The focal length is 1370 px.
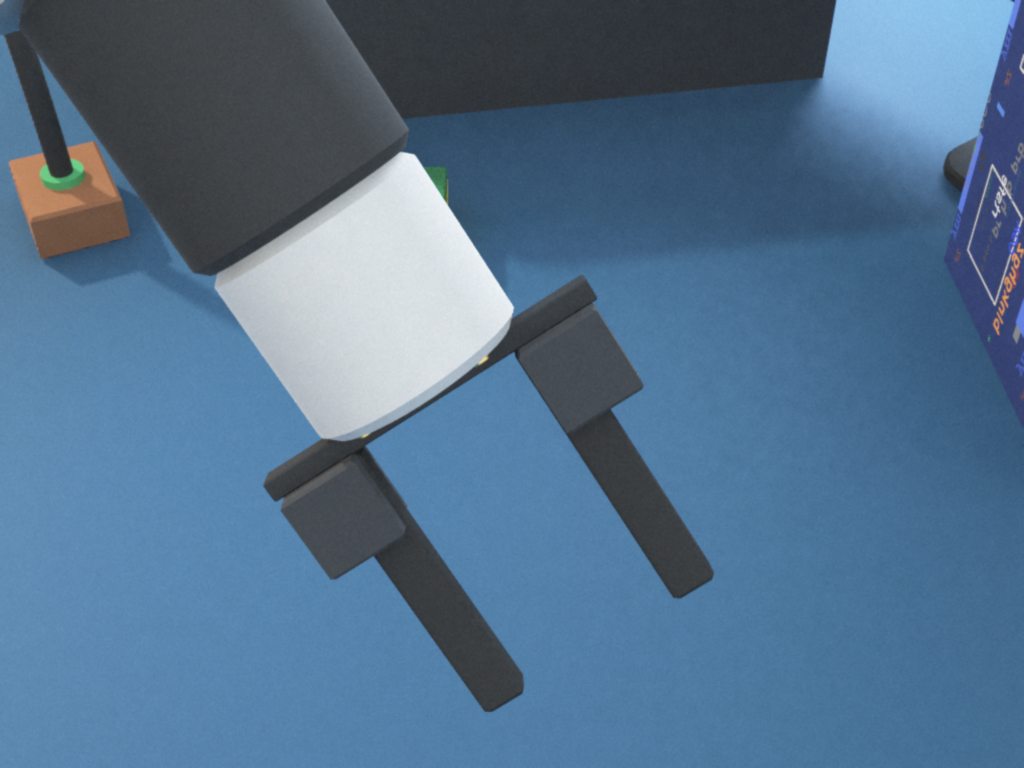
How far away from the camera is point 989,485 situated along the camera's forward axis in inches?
25.69

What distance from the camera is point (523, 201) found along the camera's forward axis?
0.820 metres

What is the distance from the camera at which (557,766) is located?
1.778ft

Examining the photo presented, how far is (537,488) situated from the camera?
25.61 inches

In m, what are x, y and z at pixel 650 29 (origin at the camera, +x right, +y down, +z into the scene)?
(0.088, -0.226, 0.875)

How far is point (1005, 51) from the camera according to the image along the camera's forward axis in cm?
68.3

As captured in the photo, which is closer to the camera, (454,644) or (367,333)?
(367,333)

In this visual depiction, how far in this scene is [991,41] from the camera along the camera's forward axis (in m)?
0.961

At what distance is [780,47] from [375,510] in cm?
64.3

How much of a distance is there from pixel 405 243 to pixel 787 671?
327mm

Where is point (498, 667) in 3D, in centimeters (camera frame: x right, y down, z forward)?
(-0.4, 7.6, 36.9)

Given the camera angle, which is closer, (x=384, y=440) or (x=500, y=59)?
(x=384, y=440)

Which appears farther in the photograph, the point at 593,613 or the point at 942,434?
the point at 942,434

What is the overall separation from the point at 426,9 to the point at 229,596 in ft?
1.327

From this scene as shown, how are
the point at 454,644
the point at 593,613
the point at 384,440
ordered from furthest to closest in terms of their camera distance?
the point at 384,440 → the point at 593,613 → the point at 454,644

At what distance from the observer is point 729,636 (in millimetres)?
588

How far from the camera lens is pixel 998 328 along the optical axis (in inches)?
27.75

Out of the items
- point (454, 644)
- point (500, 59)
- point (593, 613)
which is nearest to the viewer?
point (454, 644)

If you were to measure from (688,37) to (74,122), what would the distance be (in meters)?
0.399

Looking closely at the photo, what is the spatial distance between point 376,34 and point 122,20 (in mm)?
559

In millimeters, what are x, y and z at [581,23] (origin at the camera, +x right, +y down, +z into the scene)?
(44, -227, 863)

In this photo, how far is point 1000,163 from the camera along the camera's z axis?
0.694 m

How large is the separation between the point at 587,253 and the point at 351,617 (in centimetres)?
28.1
